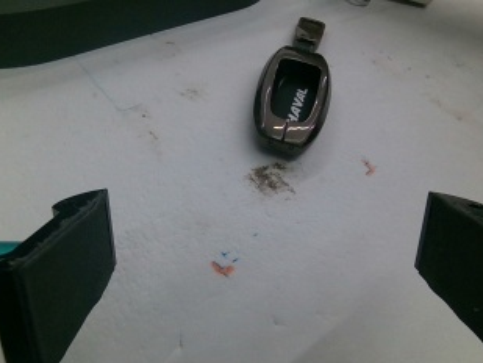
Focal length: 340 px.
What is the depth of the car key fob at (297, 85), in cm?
19.2
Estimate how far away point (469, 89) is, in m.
0.246
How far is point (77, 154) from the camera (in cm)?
16.3
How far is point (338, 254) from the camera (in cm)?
14.9
